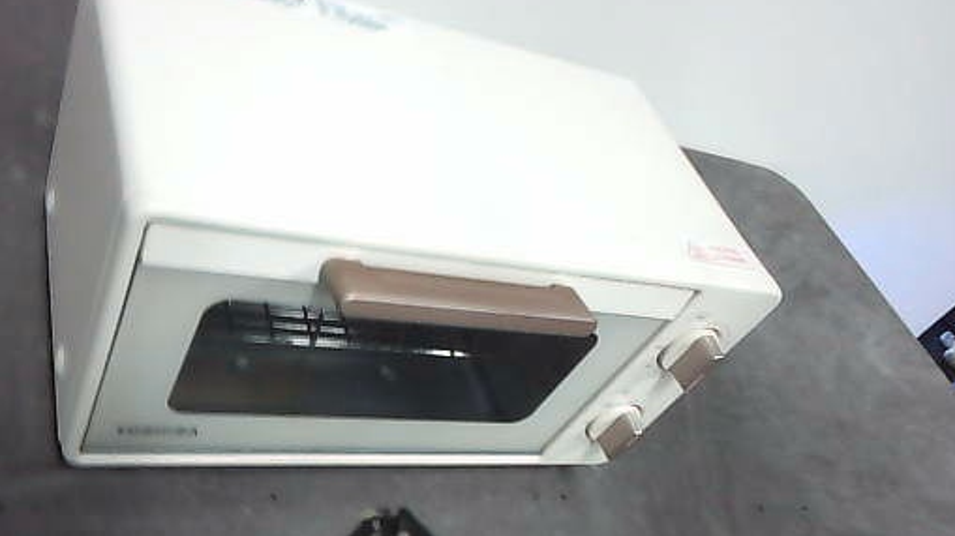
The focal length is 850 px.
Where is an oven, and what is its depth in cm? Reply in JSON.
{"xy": [376, 235], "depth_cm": 35.9}
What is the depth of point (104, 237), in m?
0.353
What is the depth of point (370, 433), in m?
0.490
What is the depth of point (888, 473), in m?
0.795
